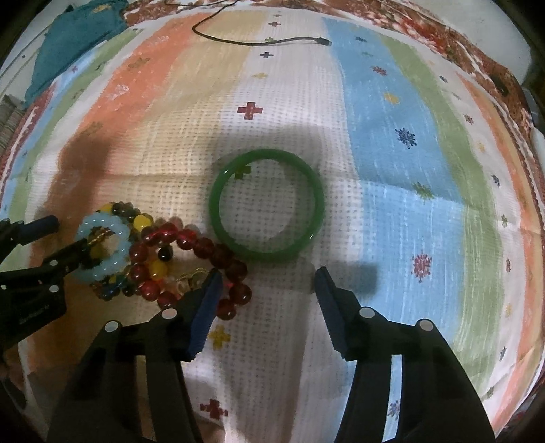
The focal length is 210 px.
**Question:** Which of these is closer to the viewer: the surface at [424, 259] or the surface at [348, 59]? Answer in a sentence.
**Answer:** Of the surface at [348, 59] and the surface at [424, 259], the one nearer the lens is the surface at [424, 259].

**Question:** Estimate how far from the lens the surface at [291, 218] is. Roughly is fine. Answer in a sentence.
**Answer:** The z-distance from the camera to the surface at [291, 218] is 132 millimeters.

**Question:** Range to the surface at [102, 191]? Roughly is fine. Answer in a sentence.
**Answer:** The distance from the camera to the surface at [102, 191] is 137 millimeters.

